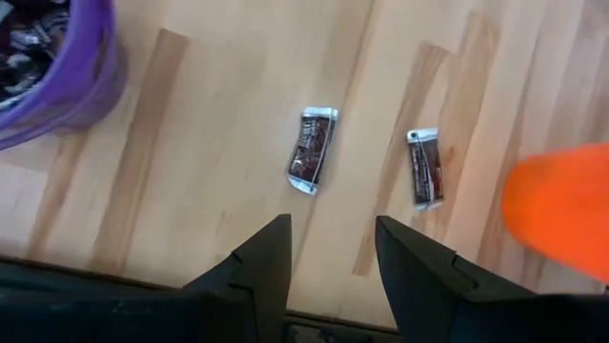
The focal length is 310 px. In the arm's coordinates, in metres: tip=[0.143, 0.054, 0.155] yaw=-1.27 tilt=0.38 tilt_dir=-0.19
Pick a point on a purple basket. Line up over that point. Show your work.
Purple basket: at (72, 99)
Spot straight below the gripper: (284, 193)
Offset right in the image: about -0.124 m
Offset up in the image: about 0.059 m
Image right, in the arm's axes = (cos(yaw), sin(yaw)) = (cos(-1.27), sin(-1.27)) = (0.296, -0.955)
Image up, in the arm's axes = (-sin(yaw), cos(yaw)) = (0.955, 0.296)
Move = offset right * image right + offset up * image up = -0.124 * (0.296, -0.955) + 0.059 * (0.955, 0.296) = (0.020, 0.136) m
Goal = tip + move = (0.143, 0.054) + (0.020, 0.136) = (0.163, 0.190) m
Distance to move = sqrt(0.020^2 + 0.136^2) = 0.137 m
Lined up before moving (within 0.02 m)? 0.137 >= 0.02, so no
